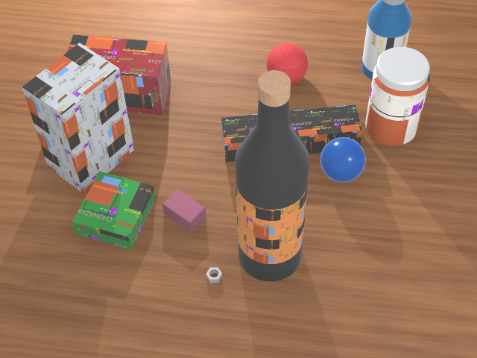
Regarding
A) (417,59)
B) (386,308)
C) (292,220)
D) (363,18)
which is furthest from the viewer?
(363,18)

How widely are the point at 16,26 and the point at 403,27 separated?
56.4cm

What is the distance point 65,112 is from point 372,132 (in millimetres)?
399

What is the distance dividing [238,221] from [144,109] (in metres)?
0.279

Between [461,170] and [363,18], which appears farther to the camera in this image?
[363,18]

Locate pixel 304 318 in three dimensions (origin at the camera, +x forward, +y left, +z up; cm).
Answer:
(97.5, -7.5, -15.8)

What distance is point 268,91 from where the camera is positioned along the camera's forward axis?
777mm

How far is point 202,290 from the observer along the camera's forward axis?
3.275ft

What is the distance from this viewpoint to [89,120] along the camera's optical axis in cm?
100.5

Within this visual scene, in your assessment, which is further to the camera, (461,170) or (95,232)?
(461,170)

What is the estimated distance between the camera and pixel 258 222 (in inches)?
35.74

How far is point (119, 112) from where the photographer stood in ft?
3.436

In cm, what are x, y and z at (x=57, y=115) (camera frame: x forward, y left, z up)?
(96.6, 20.4, 7.2)

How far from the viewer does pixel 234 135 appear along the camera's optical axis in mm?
1085

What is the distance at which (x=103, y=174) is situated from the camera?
3.491 ft

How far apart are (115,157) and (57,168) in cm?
7.5

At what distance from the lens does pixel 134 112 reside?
3.804 ft
